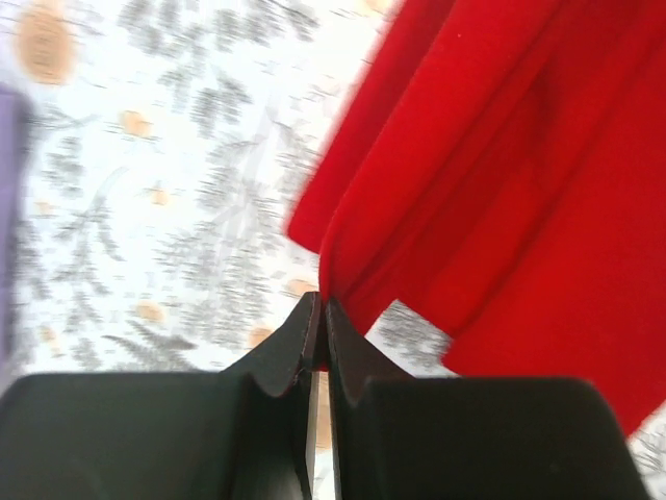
Camera distance of point (33, 74)? Tell me briefly.
Answer: 231 millimeters or so.
depth from camera for point (575, 24)
Tell me briefly.
Answer: Depth: 156 millimeters.
What's the depth to point (54, 391)? Tell me briefly.
Answer: Close to 33 millimeters.
Next, the distance between point (600, 173) and point (33, 74). Tell me briefly.
Answer: Around 298 millimeters.
please estimate depth for point (129, 293)
Tell me briefly.
Answer: Roughly 262 millimeters from the viewpoint.
Depth-wise, which is further back, point (600, 173) or point (97, 347)? Tell me briefly.
Answer: Looks like point (97, 347).
